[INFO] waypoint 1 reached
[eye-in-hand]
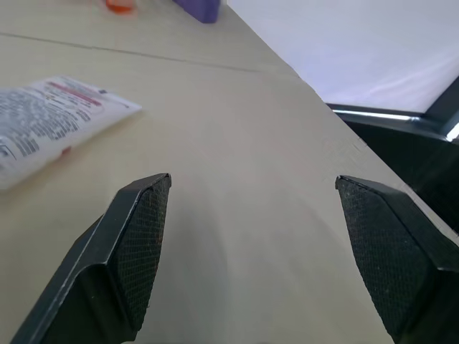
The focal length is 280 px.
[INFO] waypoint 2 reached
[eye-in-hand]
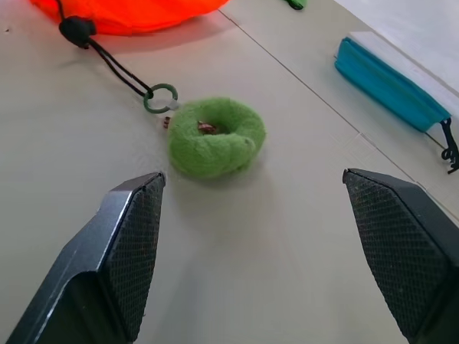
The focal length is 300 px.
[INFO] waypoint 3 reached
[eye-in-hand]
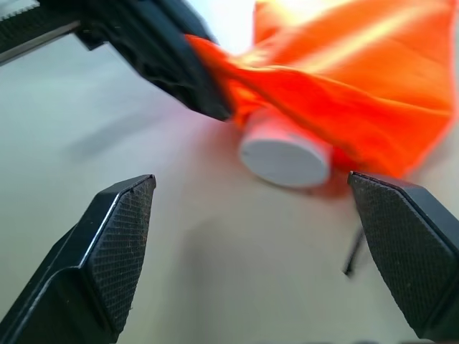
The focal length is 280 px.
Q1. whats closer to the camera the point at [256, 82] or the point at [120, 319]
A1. point at [120, 319]

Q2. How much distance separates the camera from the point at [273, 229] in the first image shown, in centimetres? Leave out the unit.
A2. 14.8

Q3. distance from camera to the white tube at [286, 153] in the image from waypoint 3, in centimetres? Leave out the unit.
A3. 11.4

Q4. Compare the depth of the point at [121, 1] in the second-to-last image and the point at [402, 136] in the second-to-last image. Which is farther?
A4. point at [402, 136] in the second-to-last image

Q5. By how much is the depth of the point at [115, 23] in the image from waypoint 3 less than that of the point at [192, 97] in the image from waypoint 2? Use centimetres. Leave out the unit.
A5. 12.0

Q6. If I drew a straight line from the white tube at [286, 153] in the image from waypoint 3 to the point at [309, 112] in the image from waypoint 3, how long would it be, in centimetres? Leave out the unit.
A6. 1.8

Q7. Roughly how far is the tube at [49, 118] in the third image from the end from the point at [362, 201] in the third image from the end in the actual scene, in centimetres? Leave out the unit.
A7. 15.0

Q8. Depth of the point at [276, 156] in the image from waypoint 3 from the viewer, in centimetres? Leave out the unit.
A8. 11.7

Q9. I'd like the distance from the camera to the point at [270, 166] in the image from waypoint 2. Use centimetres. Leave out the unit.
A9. 21.5

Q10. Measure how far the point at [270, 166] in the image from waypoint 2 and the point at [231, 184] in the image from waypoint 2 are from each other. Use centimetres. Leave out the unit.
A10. 4.0

